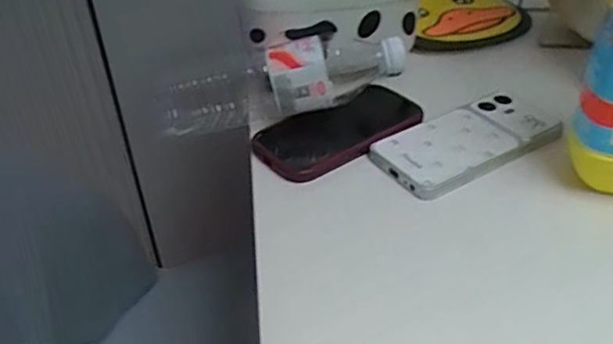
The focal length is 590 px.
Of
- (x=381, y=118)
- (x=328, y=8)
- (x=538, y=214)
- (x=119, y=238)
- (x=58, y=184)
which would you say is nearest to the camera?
(x=538, y=214)

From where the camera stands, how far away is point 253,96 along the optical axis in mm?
563

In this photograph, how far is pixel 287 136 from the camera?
0.550m

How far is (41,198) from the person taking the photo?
0.772 metres

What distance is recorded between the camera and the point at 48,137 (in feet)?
2.175

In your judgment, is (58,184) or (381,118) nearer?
(381,118)

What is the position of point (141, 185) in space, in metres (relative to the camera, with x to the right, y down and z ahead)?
(-0.203, 0.017, 0.731)

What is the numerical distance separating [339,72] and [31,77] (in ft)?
1.000

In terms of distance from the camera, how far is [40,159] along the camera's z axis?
2.299ft

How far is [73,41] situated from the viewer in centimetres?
45.5

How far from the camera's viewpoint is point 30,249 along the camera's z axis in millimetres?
857

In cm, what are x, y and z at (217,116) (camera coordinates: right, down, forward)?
(-8.7, -5.4, 58.3)

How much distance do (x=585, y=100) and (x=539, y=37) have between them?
0.259 metres

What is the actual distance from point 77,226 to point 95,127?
10.05 inches

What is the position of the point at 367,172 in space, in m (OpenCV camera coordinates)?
(0.055, 0.000, 0.529)

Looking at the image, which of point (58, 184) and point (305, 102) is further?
point (58, 184)

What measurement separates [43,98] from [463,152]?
0.418 meters

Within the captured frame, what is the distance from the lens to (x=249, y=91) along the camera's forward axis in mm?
554

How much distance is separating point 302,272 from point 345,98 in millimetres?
173

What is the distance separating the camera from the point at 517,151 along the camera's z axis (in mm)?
512

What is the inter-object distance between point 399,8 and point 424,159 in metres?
0.179

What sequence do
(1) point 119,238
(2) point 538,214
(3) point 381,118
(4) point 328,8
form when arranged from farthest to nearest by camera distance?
(1) point 119,238
(3) point 381,118
(4) point 328,8
(2) point 538,214

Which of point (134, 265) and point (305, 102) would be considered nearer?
point (305, 102)
